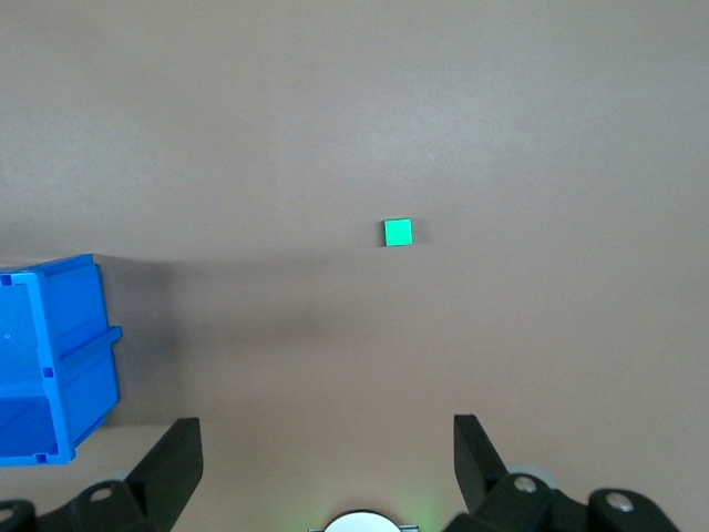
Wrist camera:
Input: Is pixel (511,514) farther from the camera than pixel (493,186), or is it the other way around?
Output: pixel (493,186)
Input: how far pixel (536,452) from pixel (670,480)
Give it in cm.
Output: 22.6
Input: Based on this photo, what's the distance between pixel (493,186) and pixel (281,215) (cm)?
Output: 30.8
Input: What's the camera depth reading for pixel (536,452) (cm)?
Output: 68.9
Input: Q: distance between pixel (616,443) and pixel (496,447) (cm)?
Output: 19.2
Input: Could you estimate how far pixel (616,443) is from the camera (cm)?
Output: 68.4
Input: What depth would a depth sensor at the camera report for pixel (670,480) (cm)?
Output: 69.4
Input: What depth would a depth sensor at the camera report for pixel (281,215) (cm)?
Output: 62.8
